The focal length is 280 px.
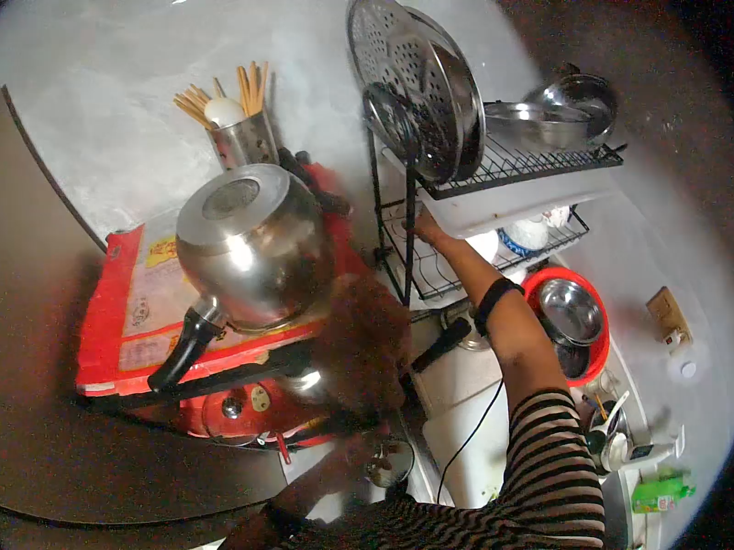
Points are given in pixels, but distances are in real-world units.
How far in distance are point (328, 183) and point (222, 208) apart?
0.343m

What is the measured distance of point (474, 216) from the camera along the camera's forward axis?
0.362 meters

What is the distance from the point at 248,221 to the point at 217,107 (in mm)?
278

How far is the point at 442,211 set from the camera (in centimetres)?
35.5

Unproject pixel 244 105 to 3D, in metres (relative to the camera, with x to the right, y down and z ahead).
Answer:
(-0.188, -0.273, 0.358)

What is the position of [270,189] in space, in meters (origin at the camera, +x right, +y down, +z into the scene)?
(-0.096, -0.088, 0.265)

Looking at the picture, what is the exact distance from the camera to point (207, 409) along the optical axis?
1.706 feet

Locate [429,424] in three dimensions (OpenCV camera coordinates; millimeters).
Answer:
(152, 341, 570)

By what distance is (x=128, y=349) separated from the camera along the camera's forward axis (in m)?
0.285

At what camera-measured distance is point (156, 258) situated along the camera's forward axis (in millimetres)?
392

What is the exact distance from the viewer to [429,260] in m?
0.558

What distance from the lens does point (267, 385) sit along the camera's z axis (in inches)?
23.79

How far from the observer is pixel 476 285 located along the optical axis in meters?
0.372

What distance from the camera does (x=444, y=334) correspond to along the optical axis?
696mm
